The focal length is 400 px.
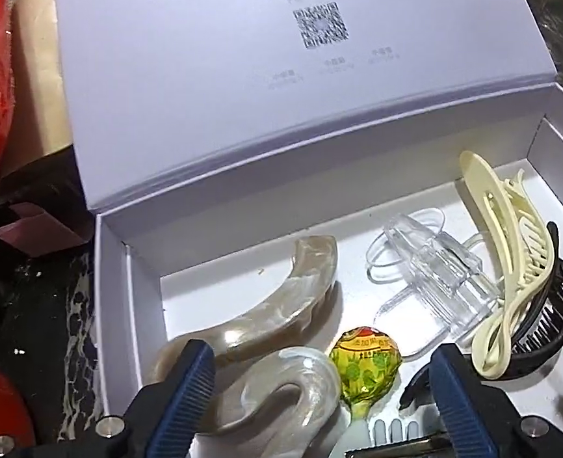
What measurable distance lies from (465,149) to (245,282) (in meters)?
0.122

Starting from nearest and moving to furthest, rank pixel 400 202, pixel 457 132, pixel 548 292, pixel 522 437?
pixel 522 437
pixel 548 292
pixel 457 132
pixel 400 202

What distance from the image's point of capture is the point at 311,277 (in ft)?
0.471

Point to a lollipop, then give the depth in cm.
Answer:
(366, 367), 13.0 cm

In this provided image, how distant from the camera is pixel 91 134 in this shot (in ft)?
0.486

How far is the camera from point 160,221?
0.161 m

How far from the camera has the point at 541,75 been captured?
0.150 metres

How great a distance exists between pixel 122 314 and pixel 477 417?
124mm

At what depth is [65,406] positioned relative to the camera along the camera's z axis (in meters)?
0.166

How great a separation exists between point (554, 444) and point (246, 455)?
0.383 feet

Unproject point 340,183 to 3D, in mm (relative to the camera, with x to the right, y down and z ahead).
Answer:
(25, -20, 172)

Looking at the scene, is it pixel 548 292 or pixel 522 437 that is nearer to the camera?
pixel 522 437

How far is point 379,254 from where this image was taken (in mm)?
178

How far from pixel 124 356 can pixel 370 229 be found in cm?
12.2

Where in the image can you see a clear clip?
(431,276)

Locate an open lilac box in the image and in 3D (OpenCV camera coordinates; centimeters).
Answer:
(126, 296), at (-6.2, 2.7, 15.0)

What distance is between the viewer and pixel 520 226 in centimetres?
15.3

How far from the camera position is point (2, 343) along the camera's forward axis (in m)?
0.192

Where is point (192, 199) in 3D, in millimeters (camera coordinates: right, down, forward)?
(-36, -12, 157)

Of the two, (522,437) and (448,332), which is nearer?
(522,437)
